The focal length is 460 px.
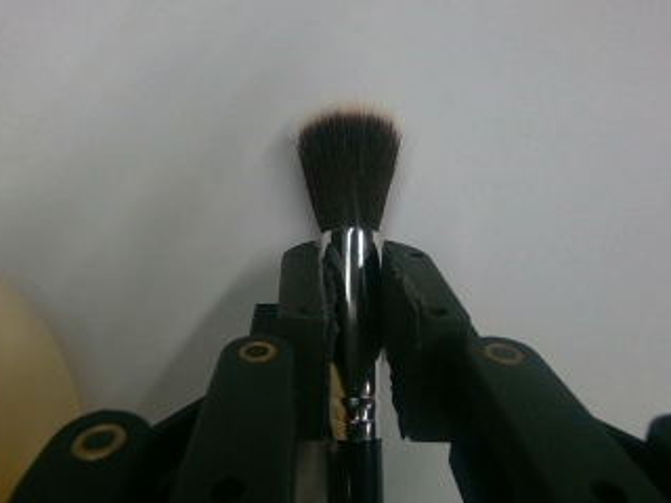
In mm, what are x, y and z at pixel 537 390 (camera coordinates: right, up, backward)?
(27, -19, -62)

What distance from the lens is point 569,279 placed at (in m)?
0.127

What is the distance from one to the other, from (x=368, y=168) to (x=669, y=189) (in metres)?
0.099

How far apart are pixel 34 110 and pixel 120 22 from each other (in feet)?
0.121

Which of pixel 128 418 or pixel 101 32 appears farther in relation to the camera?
pixel 101 32

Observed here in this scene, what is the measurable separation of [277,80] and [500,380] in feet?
0.345

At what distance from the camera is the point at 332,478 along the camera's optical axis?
0.089 m

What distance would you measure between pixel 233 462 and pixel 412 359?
0.036 metres

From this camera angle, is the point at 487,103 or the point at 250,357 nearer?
the point at 250,357

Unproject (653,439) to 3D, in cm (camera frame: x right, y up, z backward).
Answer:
(4.0, -2.4, -5.9)

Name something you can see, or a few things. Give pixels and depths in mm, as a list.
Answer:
- brush [351,179]: 96 mm

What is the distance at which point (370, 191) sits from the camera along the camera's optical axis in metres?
0.098

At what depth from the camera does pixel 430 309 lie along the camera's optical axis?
0.076 m

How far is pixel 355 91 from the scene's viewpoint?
135 millimetres

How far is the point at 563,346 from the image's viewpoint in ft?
0.401

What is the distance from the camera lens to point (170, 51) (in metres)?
0.133

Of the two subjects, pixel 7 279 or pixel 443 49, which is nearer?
pixel 7 279

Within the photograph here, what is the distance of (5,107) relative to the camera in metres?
0.123
